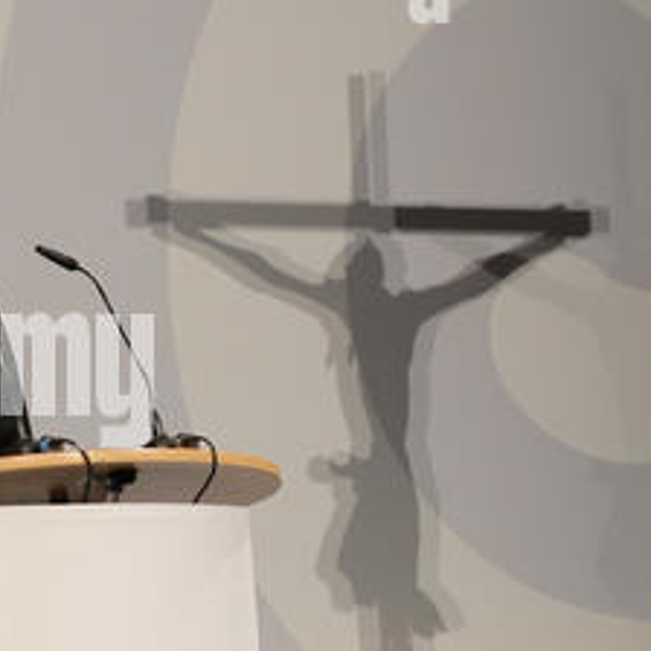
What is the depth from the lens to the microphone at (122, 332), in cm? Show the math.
Opposite edges: (55, 247), (169, 444)
True span across the view ≈ 38.9 cm
Span in pixels = √((169 − 55)² + (444 − 247)²) = 228 px
Focal length ≈ 3810 px
Depth = focal length × true span ÷ span in pixels = 3810 × 38.9 ÷ 228 = 650.0 cm
